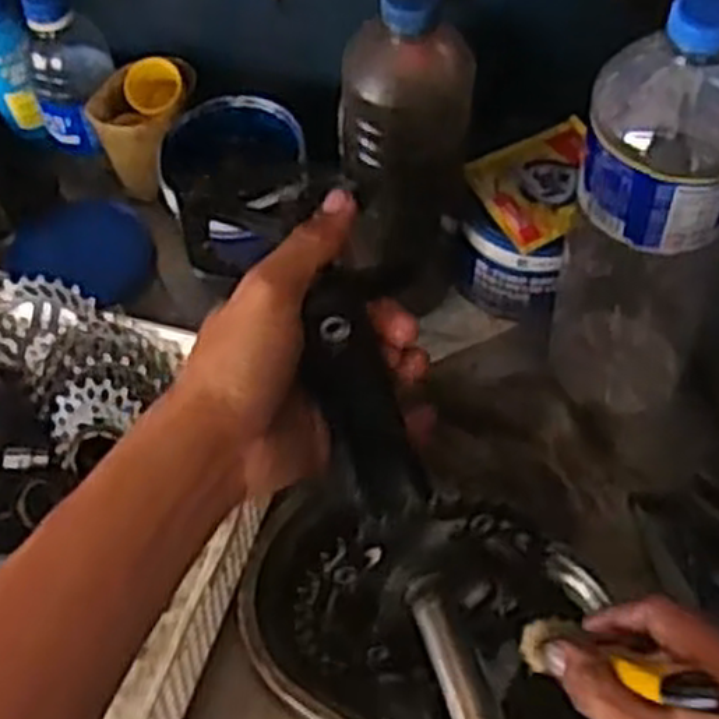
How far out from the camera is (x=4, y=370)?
705 millimetres

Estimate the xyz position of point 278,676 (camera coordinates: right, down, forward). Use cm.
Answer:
(-4.5, 17.3, 61.3)

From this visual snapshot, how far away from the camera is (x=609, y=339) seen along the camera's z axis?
0.729m

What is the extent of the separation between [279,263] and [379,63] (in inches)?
6.38

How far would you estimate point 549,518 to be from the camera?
0.690 metres

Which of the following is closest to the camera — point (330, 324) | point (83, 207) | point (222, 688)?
point (330, 324)

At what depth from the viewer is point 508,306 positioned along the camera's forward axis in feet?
2.452

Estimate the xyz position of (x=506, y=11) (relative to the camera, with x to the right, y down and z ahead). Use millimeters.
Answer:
(101, -239, 729)

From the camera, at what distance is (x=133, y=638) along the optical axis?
0.429 m

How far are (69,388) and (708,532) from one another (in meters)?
0.397

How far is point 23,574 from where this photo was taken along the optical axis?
0.398m

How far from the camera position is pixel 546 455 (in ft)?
2.311

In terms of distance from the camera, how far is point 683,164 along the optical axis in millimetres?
505

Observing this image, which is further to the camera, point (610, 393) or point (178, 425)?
point (610, 393)

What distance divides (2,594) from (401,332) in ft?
0.665

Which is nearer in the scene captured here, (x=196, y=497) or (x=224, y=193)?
(x=196, y=497)

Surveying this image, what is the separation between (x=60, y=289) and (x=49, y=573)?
1.000 ft

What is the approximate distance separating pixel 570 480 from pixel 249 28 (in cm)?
37.4

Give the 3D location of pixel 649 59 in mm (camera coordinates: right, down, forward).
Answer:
(139, -143, 508)

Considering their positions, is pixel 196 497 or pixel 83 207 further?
pixel 83 207

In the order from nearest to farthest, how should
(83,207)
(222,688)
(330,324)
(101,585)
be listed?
(101,585)
(330,324)
(222,688)
(83,207)

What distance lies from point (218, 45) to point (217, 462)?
1.314 ft

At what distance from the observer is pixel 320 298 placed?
480 millimetres
